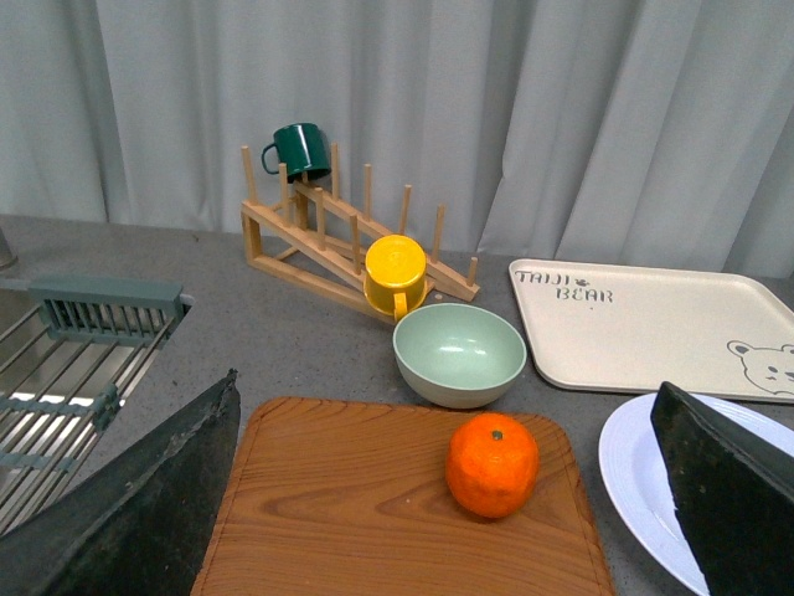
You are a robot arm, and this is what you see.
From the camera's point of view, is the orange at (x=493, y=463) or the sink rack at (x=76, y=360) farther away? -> The sink rack.
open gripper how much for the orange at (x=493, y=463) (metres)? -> 0.069 metres.
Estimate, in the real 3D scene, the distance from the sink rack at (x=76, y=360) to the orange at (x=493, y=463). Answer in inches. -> 22.2 inches.
